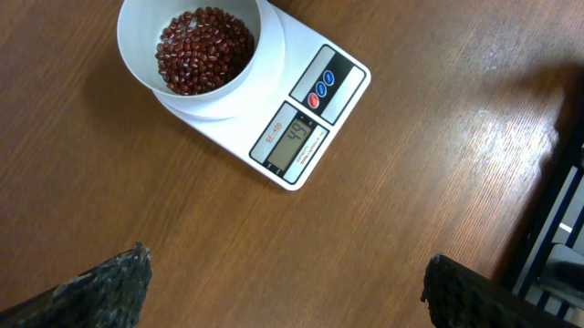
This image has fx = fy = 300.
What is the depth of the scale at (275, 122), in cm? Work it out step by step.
Real size ≈ 15.2 cm
Edge pixels: (222, 147), (304, 25)
Apparent size = sqrt((304 - 222)^2 + (147 - 25)^2) = 147 px
Distance from the camera = focal length * real size / apparent size = 300 * 15.2 / 147 = 31.0 cm
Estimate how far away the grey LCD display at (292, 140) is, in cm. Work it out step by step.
Real size ≈ 5.2 cm
Edge pixels: (275, 166), (304, 123)
Apparent size = sqrt((304 - 275)^2 + (166 - 123)^2) = 52 px
Distance from the camera = focal length * real size / apparent size = 300 * 5.2 / 52 = 30.0 cm
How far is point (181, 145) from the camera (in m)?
0.319
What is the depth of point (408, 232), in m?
0.308
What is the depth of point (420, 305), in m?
0.301
